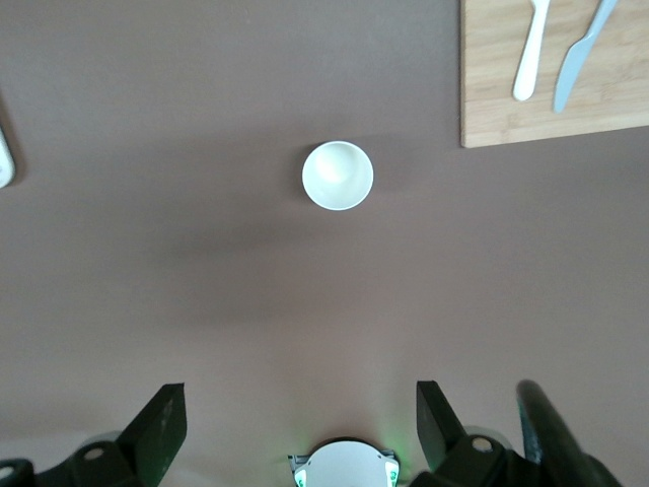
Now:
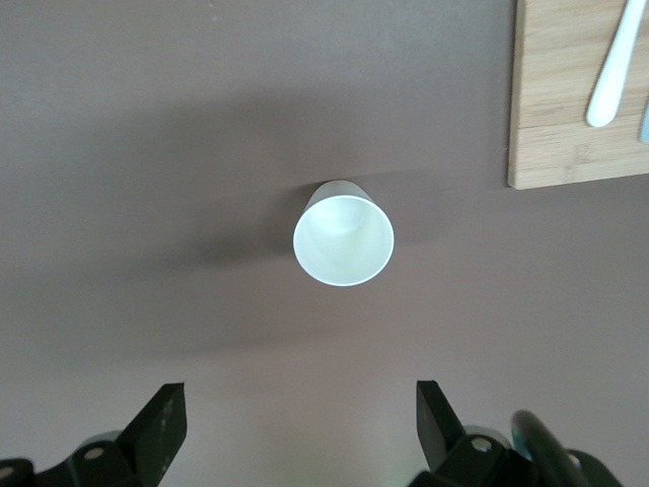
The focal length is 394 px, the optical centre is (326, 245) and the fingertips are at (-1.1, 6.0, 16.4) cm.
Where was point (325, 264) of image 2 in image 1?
[325, 197]
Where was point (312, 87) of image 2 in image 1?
[317, 71]
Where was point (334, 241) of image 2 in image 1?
[332, 187]
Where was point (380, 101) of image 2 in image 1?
[365, 82]
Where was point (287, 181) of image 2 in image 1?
[298, 141]
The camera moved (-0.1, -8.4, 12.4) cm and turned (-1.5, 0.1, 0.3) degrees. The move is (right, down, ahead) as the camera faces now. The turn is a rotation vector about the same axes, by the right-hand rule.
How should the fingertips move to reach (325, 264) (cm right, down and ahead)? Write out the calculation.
In image 1: (325, 197)
Lens distortion: small
Corrected for the turn = (325, 197) rotated by (1.5, -0.1, -0.3) degrees = (324, 187)
Disparity in y = 187 - 264 = -77 px
Pixels from centre = 187 - 245 = -58 px
Depth = (focal length * move down - pixels from centre * move ahead) / disparity = (394 * (-8.4) - (-58) * 12.4) / (-77) = (-3309.6 - (-719.2)) / (-77) = -2590.4 / (-77) = 33.6 cm
Right of the camera = (x - centre x) * depth / focal length = (325 - 326) * 33.6 / 394 = -0.1 cm
Down from the camera = (y - centre y) * depth / focal length = (264 - 245) * 33.6 / 394 = 1.6 cm
Offset = (right, down, depth) - fingertips = (-0.1, 1.6, 33.6) - (-1.1, 6.0, 16.4) = (1.0, -4.4, 17.2) cm
If I closed now, would that point be between the fingertips? no
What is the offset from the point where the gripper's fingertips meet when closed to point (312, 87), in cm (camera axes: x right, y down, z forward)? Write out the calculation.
In image 1: (317, 71)
Lens distortion: small, but the parallax is too slight for a reliable depth
Depth ≈ 32.9 cm
Right of the camera = (x - centre x) * depth / focal length = (312 - 326) * 32.9 / 394 = -1.2 cm
Down from the camera = (y - centre y) * depth / focal length = (87 - 245) * 32.9 / 394 = -13.2 cm
Offset = (right, down, depth) - fingertips = (-1.2, -13.2, 32.9) - (-1.1, 6.0, 16.4) = (-0.1, -19.2, 16.5) cm
If I closed now, would that point be between the fingertips? no
